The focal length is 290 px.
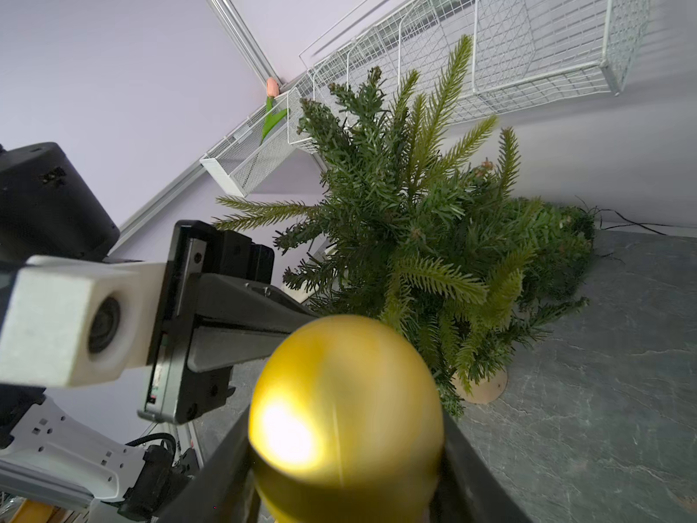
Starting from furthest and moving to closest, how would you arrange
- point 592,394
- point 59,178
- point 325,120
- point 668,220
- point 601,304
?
point 668,220 > point 601,304 > point 592,394 > point 325,120 > point 59,178

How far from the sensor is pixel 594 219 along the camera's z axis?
1.645 feet

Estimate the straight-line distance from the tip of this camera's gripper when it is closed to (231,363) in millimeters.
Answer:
67

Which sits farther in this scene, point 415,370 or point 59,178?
point 59,178

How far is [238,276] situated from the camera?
0.568ft

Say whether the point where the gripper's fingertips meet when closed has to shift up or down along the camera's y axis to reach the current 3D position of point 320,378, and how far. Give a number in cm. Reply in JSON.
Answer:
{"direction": "up", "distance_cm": 2.2}

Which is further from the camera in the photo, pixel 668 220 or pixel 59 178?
pixel 668 220

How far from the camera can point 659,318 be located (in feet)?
1.204

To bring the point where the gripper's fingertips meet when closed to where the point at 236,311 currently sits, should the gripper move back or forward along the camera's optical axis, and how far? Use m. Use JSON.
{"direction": "forward", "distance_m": 0.037}

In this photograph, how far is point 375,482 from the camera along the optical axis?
0.207ft

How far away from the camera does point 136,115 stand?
64.6cm

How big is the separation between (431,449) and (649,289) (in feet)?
1.607

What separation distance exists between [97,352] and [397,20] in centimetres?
54.3

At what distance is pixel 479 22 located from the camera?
39.6cm

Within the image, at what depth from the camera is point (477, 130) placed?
237 millimetres

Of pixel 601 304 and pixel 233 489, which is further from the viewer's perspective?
pixel 601 304

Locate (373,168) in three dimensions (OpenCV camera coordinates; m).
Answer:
(0.018, -0.065, 0.217)

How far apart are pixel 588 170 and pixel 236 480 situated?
1.914 feet

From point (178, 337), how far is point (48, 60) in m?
0.780

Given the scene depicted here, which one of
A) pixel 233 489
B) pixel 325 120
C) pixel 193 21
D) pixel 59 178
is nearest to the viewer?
pixel 233 489

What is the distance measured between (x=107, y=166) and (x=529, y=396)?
2.898 feet

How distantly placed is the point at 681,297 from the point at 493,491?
1.584 feet

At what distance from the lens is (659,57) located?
1.070 feet

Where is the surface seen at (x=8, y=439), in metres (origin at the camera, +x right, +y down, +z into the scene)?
(-0.423, 0.206, 0.356)

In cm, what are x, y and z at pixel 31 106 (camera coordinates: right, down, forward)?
(-62.5, -28.4, 55.0)

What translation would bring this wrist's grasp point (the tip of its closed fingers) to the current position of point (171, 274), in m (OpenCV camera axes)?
(-0.081, -0.043, 0.039)

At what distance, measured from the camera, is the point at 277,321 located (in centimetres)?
14.0
